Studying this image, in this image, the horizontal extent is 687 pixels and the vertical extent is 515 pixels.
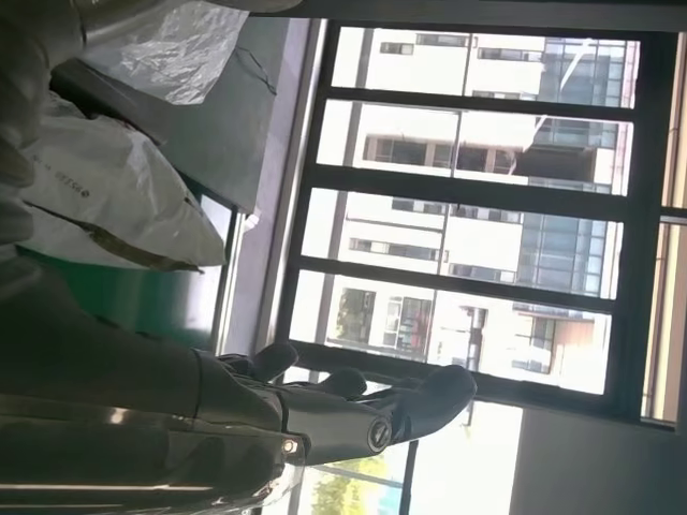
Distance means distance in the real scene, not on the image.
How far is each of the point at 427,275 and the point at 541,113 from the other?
1.05 metres

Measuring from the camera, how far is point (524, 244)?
2.36 m

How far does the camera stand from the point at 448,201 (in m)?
2.52

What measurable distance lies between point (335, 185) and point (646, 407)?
1.92 meters

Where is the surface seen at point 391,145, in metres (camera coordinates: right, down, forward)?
(0.278, -0.649, 2.683)

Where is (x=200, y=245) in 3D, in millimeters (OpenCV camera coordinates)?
(-148, -13, 480)

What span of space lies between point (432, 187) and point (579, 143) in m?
0.77

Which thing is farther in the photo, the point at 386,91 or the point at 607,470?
the point at 386,91

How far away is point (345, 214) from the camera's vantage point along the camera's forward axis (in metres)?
2.70

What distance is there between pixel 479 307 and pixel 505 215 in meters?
0.50

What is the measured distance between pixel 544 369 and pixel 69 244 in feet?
7.40

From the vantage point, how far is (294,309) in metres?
2.70

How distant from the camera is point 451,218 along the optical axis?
2.50 metres

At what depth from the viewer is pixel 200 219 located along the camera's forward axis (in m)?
0.48

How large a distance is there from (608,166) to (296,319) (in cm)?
183.2

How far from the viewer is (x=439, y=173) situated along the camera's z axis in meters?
2.57

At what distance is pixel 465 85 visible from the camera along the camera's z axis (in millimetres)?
2601

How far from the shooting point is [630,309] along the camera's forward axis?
7.039 ft

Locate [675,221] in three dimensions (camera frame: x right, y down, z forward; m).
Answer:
(1.555, -0.168, 2.128)
